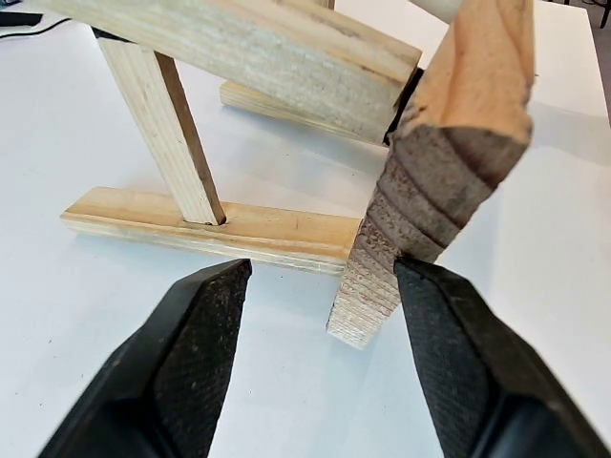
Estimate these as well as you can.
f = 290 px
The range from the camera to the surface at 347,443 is 149 mm.
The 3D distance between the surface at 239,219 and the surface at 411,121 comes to 159 mm.
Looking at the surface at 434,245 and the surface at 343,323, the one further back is the surface at 343,323.
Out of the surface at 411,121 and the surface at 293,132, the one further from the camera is the surface at 293,132.
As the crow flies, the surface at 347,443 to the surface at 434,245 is 122 mm.
